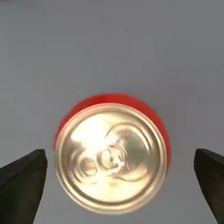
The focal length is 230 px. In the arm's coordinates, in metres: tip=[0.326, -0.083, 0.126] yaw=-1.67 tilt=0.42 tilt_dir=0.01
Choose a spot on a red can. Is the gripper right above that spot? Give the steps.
Red can: at (112, 153)
Spot straight below the gripper: (119, 159)
Offset right in the picture ≈ -0.004 m
Offset up in the picture ≈ 0.004 m
Picture right, in the arm's axes = (cos(yaw), sin(yaw)) = (cos(-1.67), sin(-1.67)) = (-0.099, -0.995)
Picture up, in the arm's axes = (-sin(yaw), cos(yaw)) = (0.995, -0.099)
Move = offset right × picture right + offset up × picture up = -0.004 × (-0.099, -0.995) + 0.004 × (0.995, -0.099) = (0.004, 0.004) m
Target = tip + move = (0.326, -0.083) + (0.004, 0.004) = (0.330, -0.079) m
Distance to move = √(0.004² + 0.004²) = 0.006 m
Lined up (within 0.02 m)? 0.006 < 0.02, so yes
